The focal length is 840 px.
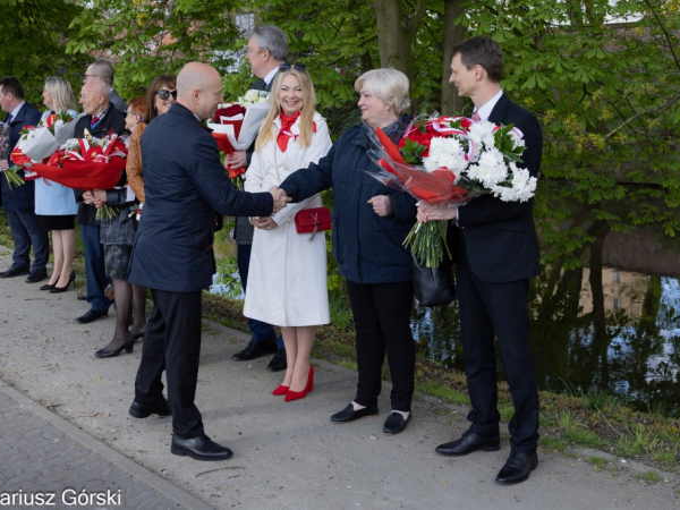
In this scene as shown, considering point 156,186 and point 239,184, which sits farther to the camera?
point 239,184

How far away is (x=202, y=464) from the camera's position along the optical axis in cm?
481

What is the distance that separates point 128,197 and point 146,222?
6.93ft

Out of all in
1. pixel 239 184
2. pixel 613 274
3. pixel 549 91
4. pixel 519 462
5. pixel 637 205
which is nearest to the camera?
pixel 519 462

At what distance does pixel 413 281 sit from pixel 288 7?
5775 millimetres

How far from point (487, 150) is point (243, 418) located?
8.27ft

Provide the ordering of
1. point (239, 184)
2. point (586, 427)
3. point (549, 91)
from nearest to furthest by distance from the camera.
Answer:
point (586, 427)
point (239, 184)
point (549, 91)

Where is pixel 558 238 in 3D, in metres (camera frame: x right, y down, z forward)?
(2.82, -0.21, 10.85)

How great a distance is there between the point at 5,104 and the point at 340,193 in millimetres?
6051

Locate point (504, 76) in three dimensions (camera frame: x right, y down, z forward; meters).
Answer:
(1.74, -1.88, 8.84)

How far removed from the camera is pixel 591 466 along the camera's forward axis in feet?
15.5

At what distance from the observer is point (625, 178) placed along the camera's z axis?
10.9 m

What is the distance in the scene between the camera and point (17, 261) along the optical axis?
10201mm

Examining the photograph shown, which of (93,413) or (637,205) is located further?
(637,205)

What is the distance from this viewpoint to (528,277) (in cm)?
445

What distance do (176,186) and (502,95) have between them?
6.10 feet

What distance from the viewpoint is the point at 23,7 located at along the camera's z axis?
15293mm

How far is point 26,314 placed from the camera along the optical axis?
827cm

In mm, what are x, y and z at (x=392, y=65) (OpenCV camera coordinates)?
(600, -2160, 9558)

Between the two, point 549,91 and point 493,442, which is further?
point 549,91

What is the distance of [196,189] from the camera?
474cm

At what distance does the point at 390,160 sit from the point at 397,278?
1.02m

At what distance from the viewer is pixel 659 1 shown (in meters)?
8.53
